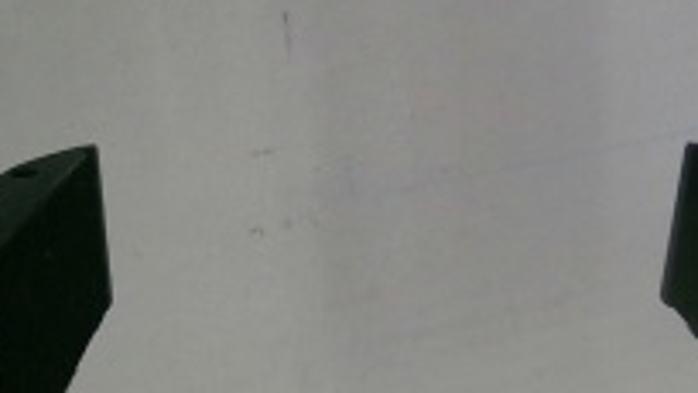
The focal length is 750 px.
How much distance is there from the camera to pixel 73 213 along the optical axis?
0.303 ft

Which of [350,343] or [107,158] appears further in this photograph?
[350,343]

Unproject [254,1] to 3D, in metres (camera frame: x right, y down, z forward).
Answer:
(-0.030, -0.061, 0.229)

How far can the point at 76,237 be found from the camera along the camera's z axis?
0.305 feet

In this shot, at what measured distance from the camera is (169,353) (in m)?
0.26

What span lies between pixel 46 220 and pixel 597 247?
0.745 ft

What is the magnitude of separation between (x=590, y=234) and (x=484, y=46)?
0.263ft

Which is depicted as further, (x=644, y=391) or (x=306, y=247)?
(x=644, y=391)

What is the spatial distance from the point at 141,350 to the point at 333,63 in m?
0.12

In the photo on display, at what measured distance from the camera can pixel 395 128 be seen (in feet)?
0.81

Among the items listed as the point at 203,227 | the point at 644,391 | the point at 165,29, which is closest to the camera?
the point at 165,29

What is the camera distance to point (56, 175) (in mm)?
90

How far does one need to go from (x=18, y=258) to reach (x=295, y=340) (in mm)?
194

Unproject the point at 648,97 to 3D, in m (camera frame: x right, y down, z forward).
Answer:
(0.103, -0.035, 0.260)

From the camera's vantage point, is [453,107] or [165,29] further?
[453,107]

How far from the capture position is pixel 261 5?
0.754ft

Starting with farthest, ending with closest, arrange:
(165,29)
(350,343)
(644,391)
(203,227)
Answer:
(644,391) → (350,343) → (203,227) → (165,29)

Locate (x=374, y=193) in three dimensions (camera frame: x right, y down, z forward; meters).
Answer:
(0.008, -0.001, 0.254)

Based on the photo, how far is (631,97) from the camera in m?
0.26

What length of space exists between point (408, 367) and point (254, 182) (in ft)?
0.29

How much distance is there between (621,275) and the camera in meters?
0.28

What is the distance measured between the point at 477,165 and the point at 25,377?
0.20 meters

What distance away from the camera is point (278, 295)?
260 mm
